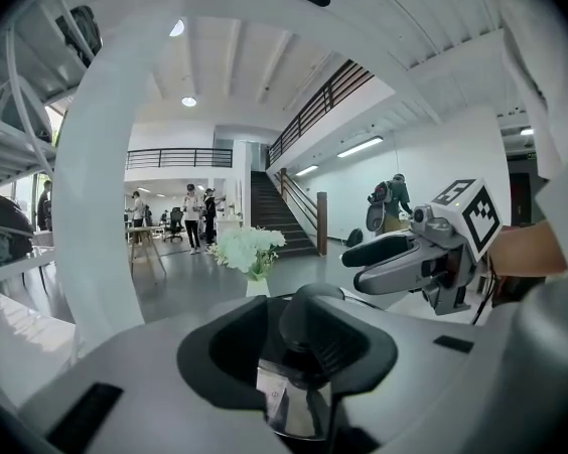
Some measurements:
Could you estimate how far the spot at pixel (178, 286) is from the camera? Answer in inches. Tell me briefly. From the lens, the spot at pixel (178, 286) is about 71.3 inches away.
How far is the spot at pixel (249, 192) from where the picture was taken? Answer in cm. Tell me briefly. The z-distance from the camera to the spot at pixel (249, 192) is 239.5 centimeters.
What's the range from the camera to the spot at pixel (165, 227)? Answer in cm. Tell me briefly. The depth of the spot at pixel (165, 227) is 438.7 centimeters.
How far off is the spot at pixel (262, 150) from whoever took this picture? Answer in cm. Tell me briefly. The estimated depth of the spot at pixel (262, 150) from the camera is 603.3 centimeters.
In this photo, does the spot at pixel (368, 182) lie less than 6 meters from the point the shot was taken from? yes
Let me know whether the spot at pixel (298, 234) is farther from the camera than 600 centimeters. no
